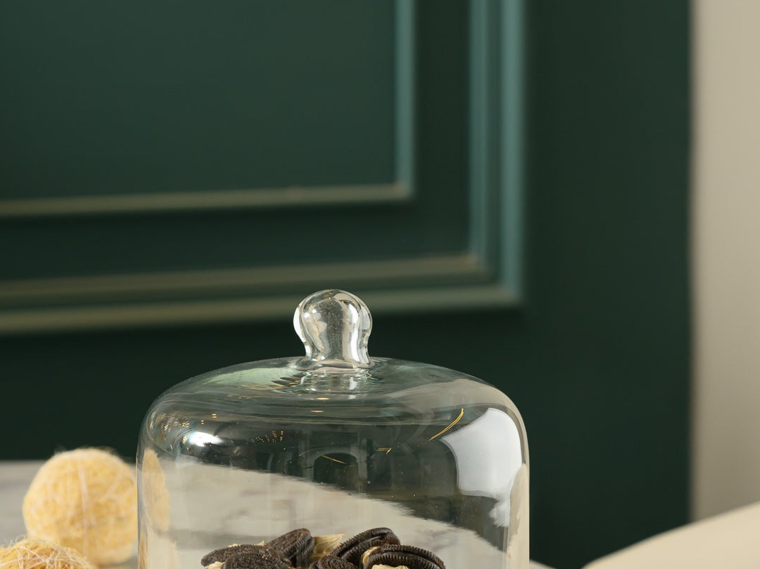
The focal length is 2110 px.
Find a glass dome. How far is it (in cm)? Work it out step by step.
Location: (333, 529)
Opposite edges: (141, 526), (525, 532)
Apparent size = sqrt((525 - 141)**2 + (532 - 526)**2) = 384 px
Actual size ~ 21.1 cm
Distance from the camera = focal length * actual size / apparent size = 2110 * 21.1 / 384 = 115.9 cm
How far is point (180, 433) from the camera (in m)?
1.175
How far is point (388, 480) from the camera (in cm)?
117.2
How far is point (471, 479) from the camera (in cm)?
118.3
